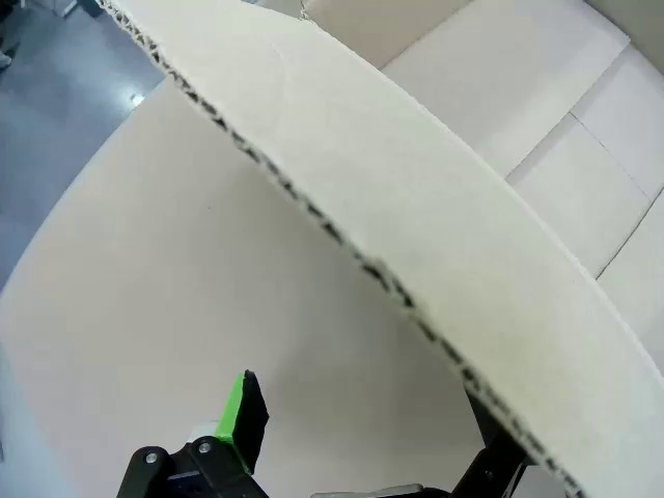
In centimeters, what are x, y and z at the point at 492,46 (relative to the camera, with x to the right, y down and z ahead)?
(12.9, -16.4, 24.5)

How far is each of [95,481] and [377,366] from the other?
1.036 feet

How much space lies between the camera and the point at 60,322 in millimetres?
306

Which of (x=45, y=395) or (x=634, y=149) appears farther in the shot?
(x=45, y=395)

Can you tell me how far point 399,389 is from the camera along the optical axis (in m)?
0.234

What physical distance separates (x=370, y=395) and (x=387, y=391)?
1.1cm

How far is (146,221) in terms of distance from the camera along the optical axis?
29.2cm

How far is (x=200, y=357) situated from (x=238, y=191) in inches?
5.09

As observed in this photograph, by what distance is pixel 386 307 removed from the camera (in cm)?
24.3

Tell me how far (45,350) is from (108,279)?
13.3 cm

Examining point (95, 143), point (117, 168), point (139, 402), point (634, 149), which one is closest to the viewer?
point (634, 149)

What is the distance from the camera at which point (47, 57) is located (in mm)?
1743

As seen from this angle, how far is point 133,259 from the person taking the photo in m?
0.290

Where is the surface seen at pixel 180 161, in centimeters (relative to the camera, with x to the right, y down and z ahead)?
(-12.5, -7.7, 29.1)

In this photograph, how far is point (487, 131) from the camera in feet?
0.785

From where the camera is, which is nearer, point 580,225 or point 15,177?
point 580,225

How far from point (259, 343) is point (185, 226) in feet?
0.361

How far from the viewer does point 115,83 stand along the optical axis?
1501mm

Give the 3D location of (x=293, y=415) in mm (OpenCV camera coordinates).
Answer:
(-26, 114, 246)

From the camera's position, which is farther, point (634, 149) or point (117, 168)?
point (117, 168)

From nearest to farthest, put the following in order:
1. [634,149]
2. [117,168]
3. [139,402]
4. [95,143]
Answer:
[634,149], [139,402], [117,168], [95,143]

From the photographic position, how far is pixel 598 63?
224 millimetres

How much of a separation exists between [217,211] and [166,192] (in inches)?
2.16
